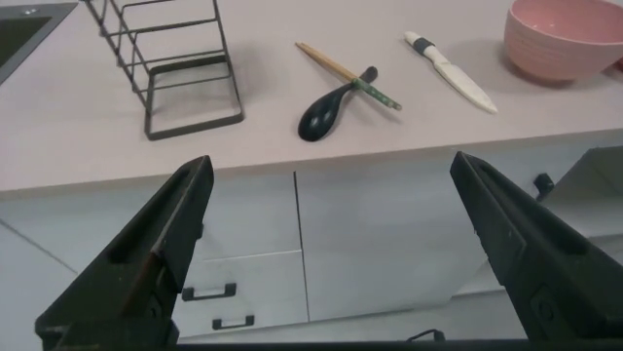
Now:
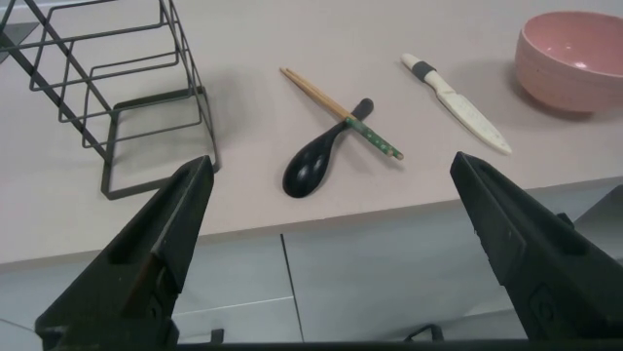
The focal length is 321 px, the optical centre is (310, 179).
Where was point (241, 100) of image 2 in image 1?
[261, 68]
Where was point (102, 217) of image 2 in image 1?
[142, 155]
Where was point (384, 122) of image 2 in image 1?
[386, 84]
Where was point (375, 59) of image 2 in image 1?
[380, 37]
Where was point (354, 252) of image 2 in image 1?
[358, 200]
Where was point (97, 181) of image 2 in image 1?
[140, 126]
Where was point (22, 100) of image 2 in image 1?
[69, 65]
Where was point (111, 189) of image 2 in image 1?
[151, 131]
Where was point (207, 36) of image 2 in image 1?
[229, 16]
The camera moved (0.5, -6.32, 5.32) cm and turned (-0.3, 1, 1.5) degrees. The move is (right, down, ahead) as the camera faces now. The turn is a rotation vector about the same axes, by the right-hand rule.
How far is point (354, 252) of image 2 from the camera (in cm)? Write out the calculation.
Match in image 1: (358, 200)
Lens distortion: small
Corrected for the turn = (358, 200) rotated by (0.3, -1, -1.5) degrees = (353, 197)
Shift in y = 197 - 252 = -55 px
Pixels from centre = 197 - 179 = 18 px
Depth = (focal length * move down - pixels from centre * move ahead) / shift = (321 * (-6.32) - 18 * 5.32) / (-55) = (-2028.72 - 95.76) / (-55) = -2124.48 / (-55) = 38.6 cm
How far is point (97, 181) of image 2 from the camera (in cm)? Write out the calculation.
Match in image 1: (140, 126)
Lens distortion: small
Corrected for the turn = (140, 126) rotated by (0.3, -1, -1.5) degrees = (131, 128)
Shift in y = 128 - 181 = -53 px
Pixels from centre = 128 - 179 = -51 px
Depth = (focal length * move down - pixels from centre * move ahead) / shift = (321 * (-6.32) - (-51) * 5.32) / (-53) = (-2028.72 - (-271.32)) / (-53) = -1757.4 / (-53) = 33.2 cm
